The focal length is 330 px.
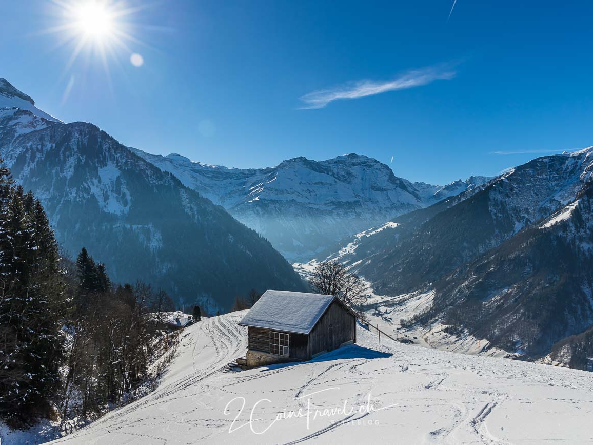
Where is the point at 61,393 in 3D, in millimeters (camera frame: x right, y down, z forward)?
(-18690, 13658, 27120)

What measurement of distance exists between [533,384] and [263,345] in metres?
20.9

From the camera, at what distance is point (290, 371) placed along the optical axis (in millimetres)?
24916

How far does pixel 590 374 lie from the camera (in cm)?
2188

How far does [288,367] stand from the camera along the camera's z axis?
26470 millimetres

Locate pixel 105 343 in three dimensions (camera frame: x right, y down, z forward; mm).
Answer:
(-17668, 11249, 31370)

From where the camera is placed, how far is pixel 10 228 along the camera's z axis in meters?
23.8

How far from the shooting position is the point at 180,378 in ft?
101

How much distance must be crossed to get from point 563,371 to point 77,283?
6256 cm

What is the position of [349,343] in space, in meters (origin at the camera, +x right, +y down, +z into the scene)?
(5.72, 12.93, 35.16)

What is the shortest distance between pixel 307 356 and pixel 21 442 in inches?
785

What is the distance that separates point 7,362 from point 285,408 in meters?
17.2

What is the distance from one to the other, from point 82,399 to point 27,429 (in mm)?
6779

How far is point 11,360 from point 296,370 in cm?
1793

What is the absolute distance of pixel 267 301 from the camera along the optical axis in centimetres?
3374

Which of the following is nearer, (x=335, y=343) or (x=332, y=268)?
(x=335, y=343)

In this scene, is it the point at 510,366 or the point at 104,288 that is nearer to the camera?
the point at 510,366

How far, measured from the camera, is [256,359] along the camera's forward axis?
31.0m

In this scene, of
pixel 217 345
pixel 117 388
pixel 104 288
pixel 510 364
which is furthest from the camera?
pixel 104 288

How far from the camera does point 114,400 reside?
101 ft

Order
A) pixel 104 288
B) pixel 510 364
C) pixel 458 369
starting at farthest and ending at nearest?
1. pixel 104 288
2. pixel 510 364
3. pixel 458 369

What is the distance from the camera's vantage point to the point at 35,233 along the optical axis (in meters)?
25.5

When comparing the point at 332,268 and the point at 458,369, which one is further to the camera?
the point at 332,268
